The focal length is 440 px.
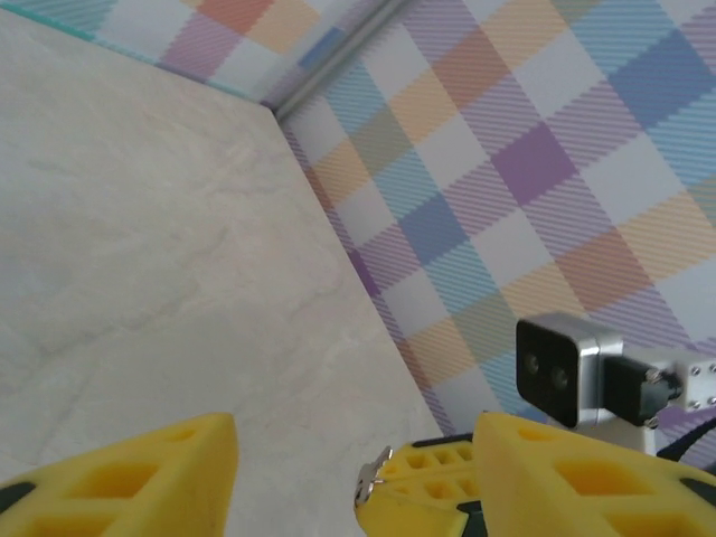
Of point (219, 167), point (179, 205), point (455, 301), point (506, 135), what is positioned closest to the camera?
point (179, 205)

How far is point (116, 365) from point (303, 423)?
0.629ft

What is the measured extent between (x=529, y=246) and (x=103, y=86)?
57.7 cm

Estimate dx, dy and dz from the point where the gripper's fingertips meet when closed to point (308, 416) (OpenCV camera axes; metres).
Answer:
(-0.045, 0.116, 0.358)

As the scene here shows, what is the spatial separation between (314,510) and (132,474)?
0.37 metres

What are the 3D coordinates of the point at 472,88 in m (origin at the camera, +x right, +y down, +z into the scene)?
(0.183, -0.274, 0.662)

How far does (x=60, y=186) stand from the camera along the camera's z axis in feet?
1.20

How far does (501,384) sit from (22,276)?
2.007 ft

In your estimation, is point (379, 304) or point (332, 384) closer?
point (332, 384)

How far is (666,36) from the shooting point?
54.6 cm

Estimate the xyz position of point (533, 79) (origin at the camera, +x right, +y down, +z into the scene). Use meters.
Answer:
(0.259, -0.271, 0.621)

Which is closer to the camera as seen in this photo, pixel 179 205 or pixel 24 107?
pixel 24 107

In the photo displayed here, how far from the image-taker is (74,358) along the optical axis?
303 millimetres

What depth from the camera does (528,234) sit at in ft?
2.09

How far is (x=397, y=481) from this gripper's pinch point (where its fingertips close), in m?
0.09

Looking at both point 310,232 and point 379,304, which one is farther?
point 379,304

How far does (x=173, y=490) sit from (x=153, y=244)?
1.269 ft

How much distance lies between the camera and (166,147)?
1.627 feet

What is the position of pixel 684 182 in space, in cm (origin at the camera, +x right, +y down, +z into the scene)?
(42.0, -11.0, 54.8)

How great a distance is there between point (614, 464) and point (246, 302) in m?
0.43

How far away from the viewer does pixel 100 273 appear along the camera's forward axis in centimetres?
35.2

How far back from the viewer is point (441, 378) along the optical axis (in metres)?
0.71

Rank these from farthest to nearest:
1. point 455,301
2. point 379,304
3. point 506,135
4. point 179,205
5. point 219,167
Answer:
point 379,304, point 455,301, point 506,135, point 219,167, point 179,205

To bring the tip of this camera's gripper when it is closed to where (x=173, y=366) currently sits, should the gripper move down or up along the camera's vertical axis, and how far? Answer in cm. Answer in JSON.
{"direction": "down", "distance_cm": 4.4}

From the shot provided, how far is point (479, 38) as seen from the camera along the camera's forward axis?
0.65 metres

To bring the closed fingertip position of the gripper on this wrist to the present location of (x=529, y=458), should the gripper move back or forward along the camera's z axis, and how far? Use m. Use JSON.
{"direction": "back", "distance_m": 0.023}

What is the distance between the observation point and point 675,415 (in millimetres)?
546
